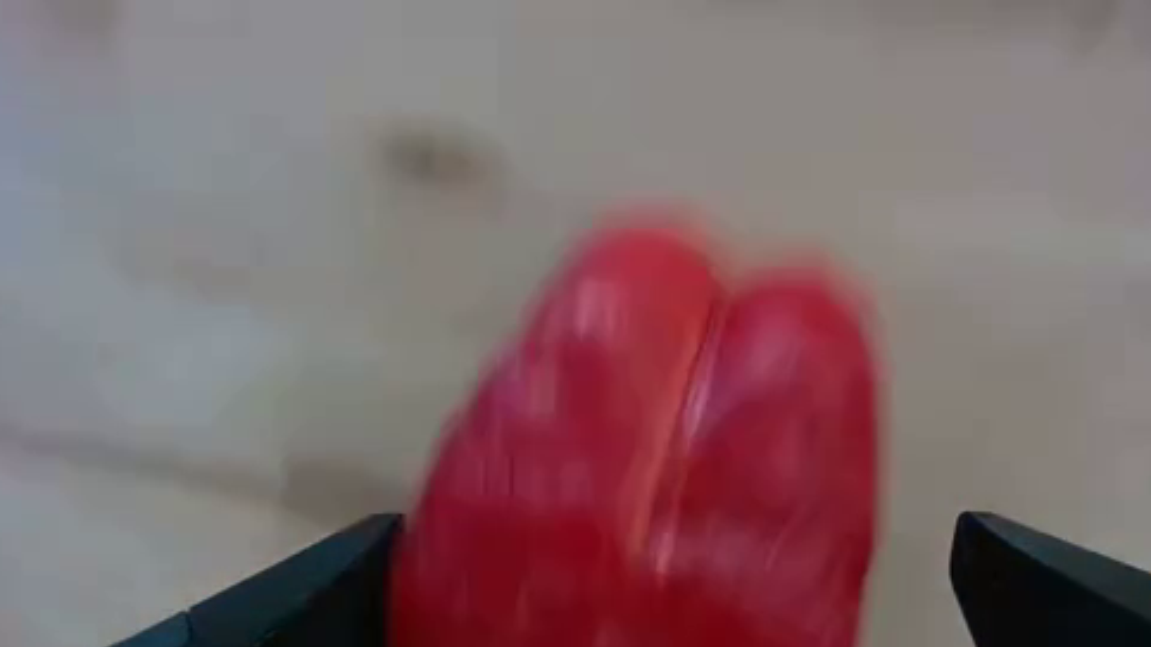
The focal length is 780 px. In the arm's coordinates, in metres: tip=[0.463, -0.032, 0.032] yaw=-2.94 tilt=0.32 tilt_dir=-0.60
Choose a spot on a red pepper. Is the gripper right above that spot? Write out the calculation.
Red pepper: at (638, 545)
Where the gripper would land: (702, 561)
Gap right in the image ≈ -0.006 m
Gap up in the image ≈ 0.007 m
Image right, in the arm's axes = (cos(yaw), sin(yaw)) = (cos(-2.94), sin(-2.94)) = (-0.980, -0.200)
Image up, in the arm's axes = (-sin(yaw), cos(yaw)) = (0.200, -0.980)
Move = gap right × image right + gap up × image up = -0.006 × (-0.980, -0.200) + 0.007 × (0.200, -0.980) = (0.007, -0.006) m
Goal = tip + move = (0.463, -0.032) + (0.007, -0.006) = (0.470, -0.038) m
Length of the move = √(0.007² + (-0.006)²) = 0.009 m
Lined up (within 0.02 m)? 0.009 < 0.02, so yes
